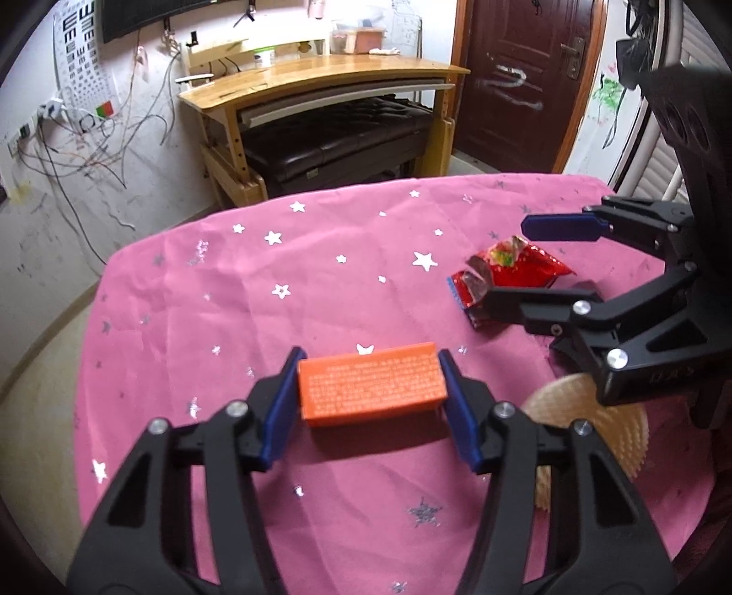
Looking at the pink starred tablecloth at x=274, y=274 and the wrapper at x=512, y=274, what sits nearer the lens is the wrapper.
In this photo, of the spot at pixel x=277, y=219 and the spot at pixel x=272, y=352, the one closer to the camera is the spot at pixel x=272, y=352.
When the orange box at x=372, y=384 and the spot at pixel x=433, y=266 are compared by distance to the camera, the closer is the orange box at x=372, y=384.
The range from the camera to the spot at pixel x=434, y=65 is 94.7 cm.
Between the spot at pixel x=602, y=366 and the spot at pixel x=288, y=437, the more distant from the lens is the spot at pixel x=288, y=437.
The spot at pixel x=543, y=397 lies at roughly 8.6 cm from the camera.
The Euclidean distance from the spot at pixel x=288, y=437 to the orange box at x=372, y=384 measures 4.5 cm.
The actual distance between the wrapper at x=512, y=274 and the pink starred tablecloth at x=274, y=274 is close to 13.1 cm.
